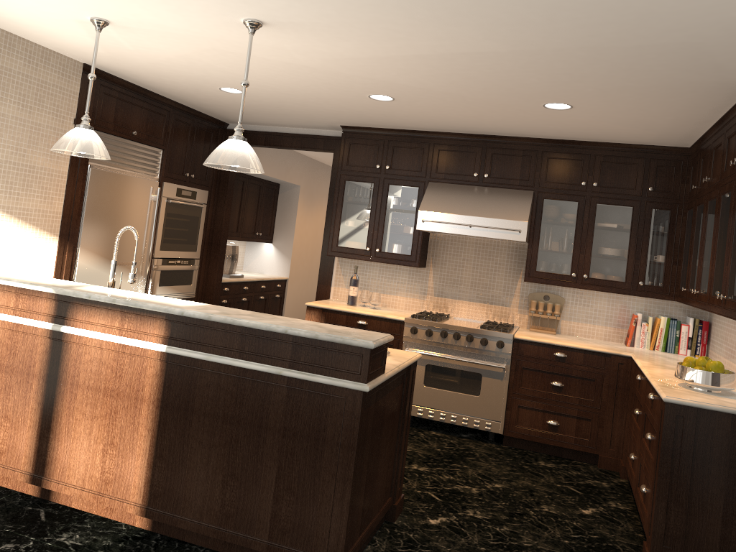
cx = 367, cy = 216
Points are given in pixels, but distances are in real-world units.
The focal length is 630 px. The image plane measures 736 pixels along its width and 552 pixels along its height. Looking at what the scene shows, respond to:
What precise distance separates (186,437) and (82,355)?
70 cm

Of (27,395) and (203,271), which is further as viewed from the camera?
(203,271)

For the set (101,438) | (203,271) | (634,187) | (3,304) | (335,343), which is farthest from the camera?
(203,271)

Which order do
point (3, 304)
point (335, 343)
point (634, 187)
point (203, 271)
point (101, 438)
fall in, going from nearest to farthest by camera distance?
point (335, 343), point (101, 438), point (3, 304), point (634, 187), point (203, 271)

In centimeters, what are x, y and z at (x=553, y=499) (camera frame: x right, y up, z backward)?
(121, -184, -413)

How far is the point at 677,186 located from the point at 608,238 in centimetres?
68

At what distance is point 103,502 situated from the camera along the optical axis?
3.07 m

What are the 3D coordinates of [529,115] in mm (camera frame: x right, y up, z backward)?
(1197, 747, -4707)

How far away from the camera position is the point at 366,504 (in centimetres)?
301

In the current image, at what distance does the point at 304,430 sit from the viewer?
110 inches

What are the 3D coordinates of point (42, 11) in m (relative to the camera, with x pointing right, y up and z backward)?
(-1.85, 1.16, -3.61)

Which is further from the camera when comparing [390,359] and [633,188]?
[633,188]

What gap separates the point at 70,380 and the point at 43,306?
1.35ft

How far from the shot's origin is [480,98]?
173 inches

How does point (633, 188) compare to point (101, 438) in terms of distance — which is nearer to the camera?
point (101, 438)

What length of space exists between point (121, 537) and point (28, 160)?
2.64 m

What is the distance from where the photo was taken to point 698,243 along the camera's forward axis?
4522mm

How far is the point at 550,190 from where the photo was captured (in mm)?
5470

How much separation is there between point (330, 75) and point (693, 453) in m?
3.05

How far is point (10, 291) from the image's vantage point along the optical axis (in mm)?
3336

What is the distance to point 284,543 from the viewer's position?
2.79 m

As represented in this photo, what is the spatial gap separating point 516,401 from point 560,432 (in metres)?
0.40

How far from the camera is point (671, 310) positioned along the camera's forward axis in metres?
5.39
